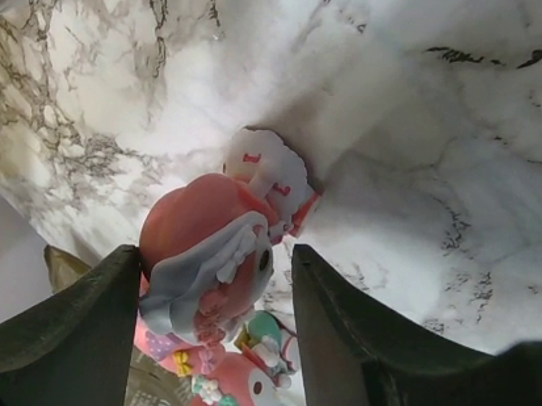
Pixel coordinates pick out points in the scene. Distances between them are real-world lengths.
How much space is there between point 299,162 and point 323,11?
49 millimetres

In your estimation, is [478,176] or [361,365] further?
[478,176]

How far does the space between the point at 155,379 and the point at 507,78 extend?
444 mm

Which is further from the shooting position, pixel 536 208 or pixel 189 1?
pixel 189 1

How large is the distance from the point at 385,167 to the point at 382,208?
0.016 m

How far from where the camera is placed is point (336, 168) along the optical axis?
14.7 cm

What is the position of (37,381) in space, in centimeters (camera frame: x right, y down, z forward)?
(-3.2, 2.5, 7.0)

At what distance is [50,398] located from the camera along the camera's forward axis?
75 mm

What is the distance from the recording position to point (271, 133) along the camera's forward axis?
152mm

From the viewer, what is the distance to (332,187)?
0.506ft

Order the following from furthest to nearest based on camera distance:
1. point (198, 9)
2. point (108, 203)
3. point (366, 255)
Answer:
point (108, 203)
point (366, 255)
point (198, 9)

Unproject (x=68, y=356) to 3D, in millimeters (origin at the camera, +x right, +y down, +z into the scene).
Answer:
(-33, 25, 83)

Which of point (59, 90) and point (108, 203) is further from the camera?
point (108, 203)

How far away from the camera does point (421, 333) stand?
0.087 metres

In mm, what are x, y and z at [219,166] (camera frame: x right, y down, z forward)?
(-19, -14, 190)

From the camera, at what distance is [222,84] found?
0.506 ft

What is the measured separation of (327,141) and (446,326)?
73 millimetres

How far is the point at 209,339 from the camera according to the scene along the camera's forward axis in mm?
142

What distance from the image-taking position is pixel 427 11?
98 mm

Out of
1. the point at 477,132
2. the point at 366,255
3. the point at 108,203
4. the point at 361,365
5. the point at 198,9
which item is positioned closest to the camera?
the point at 361,365

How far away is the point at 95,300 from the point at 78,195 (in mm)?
259

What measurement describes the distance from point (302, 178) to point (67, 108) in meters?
0.151

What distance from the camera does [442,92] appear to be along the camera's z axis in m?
0.108
